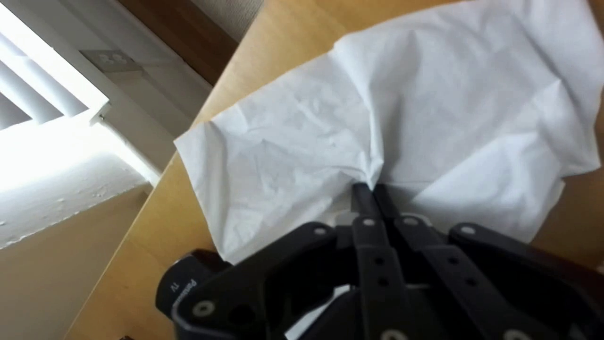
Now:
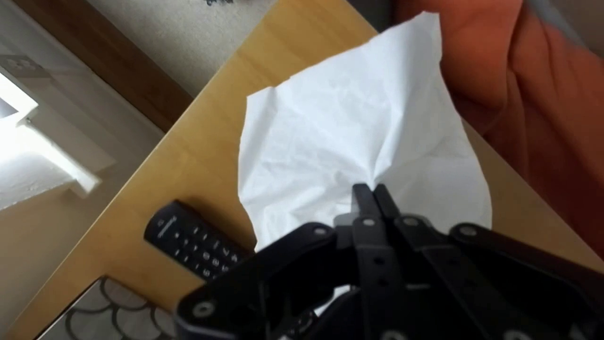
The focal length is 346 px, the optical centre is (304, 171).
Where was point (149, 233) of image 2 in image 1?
[161, 299]
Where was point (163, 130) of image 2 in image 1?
hidden
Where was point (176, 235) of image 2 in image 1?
hidden
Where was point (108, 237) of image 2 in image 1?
[126, 288]
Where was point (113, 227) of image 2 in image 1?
[129, 275]
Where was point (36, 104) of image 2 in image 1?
[107, 99]
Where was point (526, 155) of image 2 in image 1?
out of view
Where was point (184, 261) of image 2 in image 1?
out of view
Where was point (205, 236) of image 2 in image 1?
hidden
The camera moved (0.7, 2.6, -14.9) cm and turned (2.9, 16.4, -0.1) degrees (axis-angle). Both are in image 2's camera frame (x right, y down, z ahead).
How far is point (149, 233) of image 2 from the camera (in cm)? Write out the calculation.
In image 1: (161, 299)
Lens distortion: small
With the camera's turn undone = (161, 299) rotated by (-2.9, -16.4, 0.1) degrees = (19, 346)
Shift in x = 19 − 149 = -130 px
Pixels from centre = 19 − 304 = -285 px
Depth = (focal length × move right − pixels from centre × move ahead) ÷ shift = (346 × 0.7 − (-285) × (-14.9)) ÷ (-130) = (242.2 − 4246.5) ÷ (-130) = -4004.3 ÷ (-130) = 30.8 cm
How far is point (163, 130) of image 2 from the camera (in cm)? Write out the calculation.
In image 1: hidden, so can't triangulate
Depth by eye ≈ 112.2 cm
